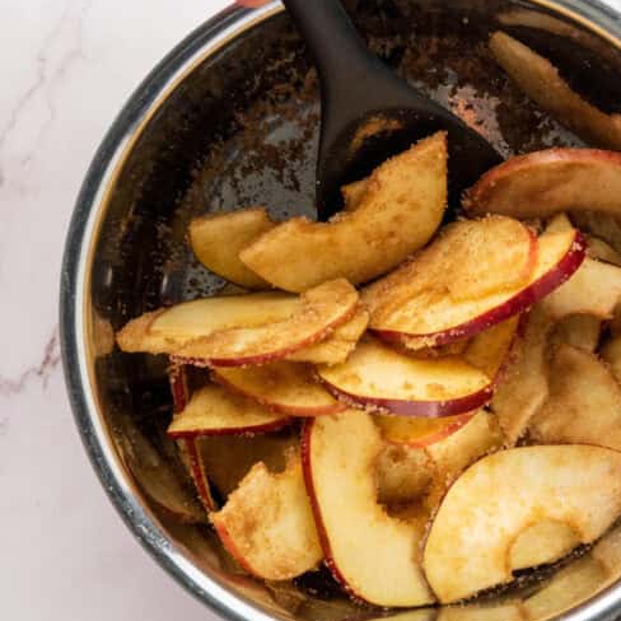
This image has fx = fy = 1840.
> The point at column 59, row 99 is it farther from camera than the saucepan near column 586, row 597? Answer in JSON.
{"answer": true}
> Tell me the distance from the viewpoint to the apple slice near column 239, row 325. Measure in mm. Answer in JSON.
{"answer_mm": 469}
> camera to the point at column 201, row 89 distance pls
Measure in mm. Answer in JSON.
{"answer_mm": 482}
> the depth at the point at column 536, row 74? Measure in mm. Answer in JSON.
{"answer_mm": 494}
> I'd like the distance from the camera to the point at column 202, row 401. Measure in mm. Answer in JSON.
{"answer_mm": 474}
